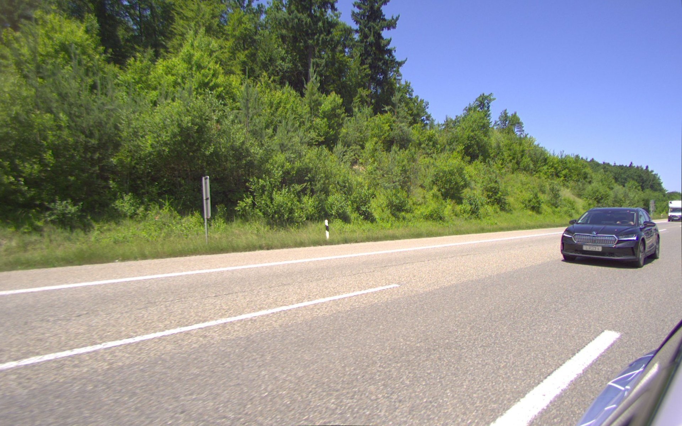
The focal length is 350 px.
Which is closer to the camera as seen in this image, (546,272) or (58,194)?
(546,272)

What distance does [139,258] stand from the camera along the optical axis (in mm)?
10331

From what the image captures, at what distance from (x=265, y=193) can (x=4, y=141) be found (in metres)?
10.1

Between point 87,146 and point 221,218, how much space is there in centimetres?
579

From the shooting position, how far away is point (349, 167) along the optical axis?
2507cm

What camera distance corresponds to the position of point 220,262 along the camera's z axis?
9670 mm

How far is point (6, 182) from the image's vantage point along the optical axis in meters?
11.3

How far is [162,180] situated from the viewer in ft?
51.8

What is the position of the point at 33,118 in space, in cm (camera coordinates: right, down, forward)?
(-1030, -297, 1198)

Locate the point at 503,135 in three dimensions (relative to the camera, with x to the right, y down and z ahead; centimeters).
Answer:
(2973, -1250, 6260)

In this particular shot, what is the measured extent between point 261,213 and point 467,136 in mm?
39523

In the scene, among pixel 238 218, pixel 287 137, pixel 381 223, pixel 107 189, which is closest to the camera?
pixel 107 189

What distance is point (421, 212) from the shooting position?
86.9 feet

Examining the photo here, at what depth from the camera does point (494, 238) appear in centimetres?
1827

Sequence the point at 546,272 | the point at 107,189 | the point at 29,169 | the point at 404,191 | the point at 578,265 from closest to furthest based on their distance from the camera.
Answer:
the point at 546,272 < the point at 578,265 < the point at 29,169 < the point at 107,189 < the point at 404,191

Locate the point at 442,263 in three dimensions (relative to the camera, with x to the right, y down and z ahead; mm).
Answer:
(2876, 1434, 9593)

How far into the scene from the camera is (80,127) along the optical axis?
45.9 ft

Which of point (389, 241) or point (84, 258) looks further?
point (389, 241)

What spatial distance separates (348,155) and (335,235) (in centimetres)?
1429

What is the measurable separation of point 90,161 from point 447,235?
57.5 ft

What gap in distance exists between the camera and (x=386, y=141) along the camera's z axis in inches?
1504

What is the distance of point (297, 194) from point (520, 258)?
488 inches

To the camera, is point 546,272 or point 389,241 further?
point 389,241
